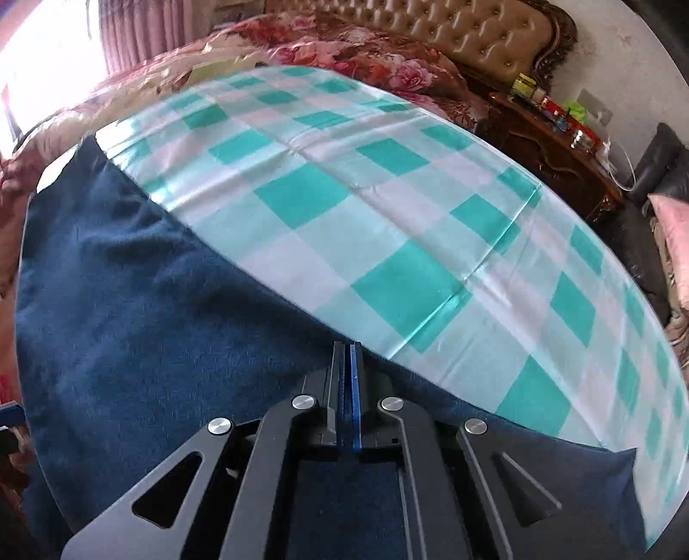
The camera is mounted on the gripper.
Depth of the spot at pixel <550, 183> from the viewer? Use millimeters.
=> 638 millimeters
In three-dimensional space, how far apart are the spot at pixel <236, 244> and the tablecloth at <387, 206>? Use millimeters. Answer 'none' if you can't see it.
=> 114 millimeters
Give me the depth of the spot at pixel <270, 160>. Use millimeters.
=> 216 millimeters
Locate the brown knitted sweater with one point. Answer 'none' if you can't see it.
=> none
